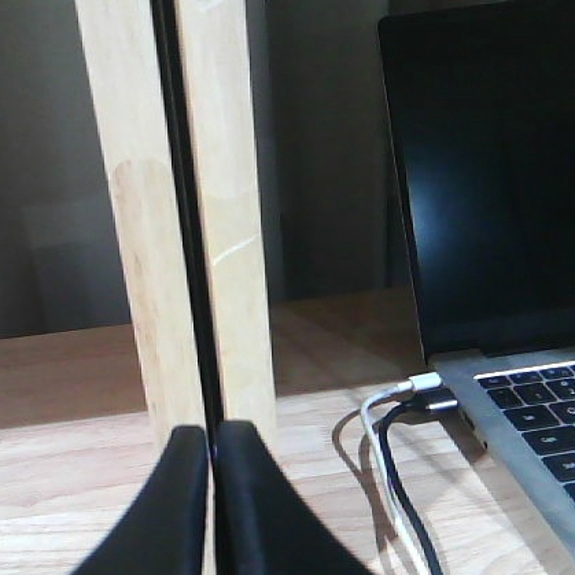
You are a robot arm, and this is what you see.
To center the laptop at (527, 106) on the gripper's axis, what sideways and vertical motion is required in m?
0.200 to the right and 0.027 up
What advance is still needed to bring the fingertips level with the laptop at (527, 106) in m? Just the number.
0.334
